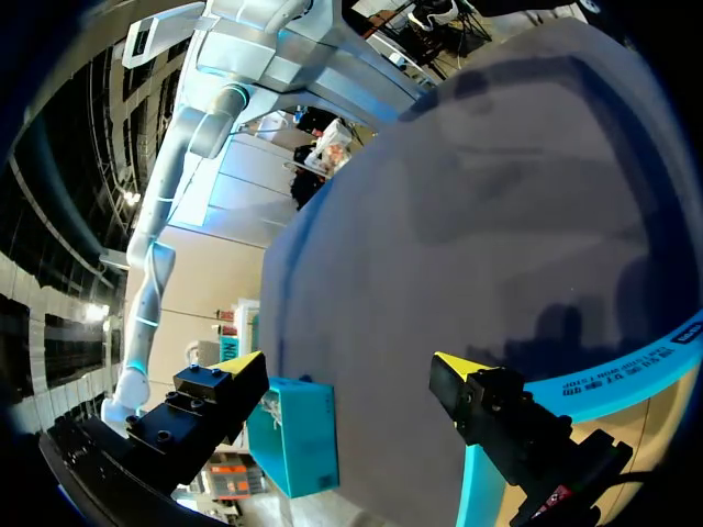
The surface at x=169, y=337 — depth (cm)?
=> approximately 169.6 centimeters
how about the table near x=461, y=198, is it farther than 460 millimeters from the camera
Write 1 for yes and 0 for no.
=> 0
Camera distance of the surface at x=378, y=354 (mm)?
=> approximately 429 millimeters
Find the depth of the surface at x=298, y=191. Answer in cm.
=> approximately 266.8 centimeters
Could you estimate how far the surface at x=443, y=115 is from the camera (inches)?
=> approximately 15.5 inches
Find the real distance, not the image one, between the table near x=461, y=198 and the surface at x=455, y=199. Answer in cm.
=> approximately 1.3 centimeters
